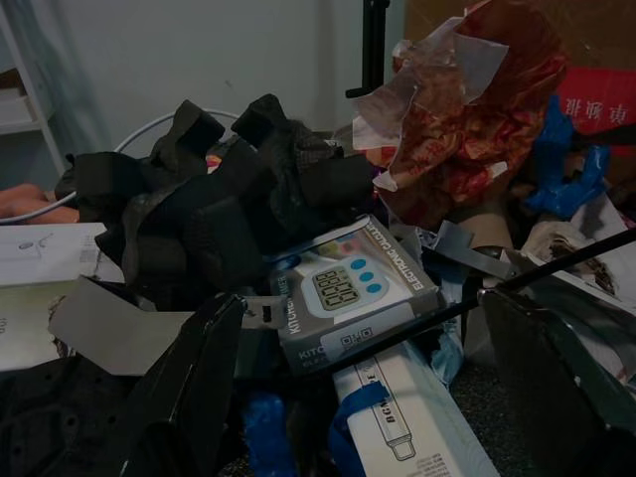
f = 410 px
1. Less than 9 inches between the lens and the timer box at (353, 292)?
yes
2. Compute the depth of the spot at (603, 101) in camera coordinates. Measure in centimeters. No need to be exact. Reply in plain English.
Looking through the camera, the spot at (603, 101) is about 33 centimeters away.
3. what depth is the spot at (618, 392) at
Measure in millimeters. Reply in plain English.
Measured from the camera, the spot at (618, 392) is 67 millimeters away.
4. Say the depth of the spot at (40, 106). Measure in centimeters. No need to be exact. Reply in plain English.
The spot at (40, 106) sits 110 centimeters from the camera.
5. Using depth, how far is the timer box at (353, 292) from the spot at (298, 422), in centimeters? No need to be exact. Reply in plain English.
Taking depth into account, the timer box at (353, 292) and the spot at (298, 422) are 6 centimeters apart.
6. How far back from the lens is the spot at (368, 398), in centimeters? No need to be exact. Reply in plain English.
Measured from the camera, the spot at (368, 398) is 16 centimeters away.
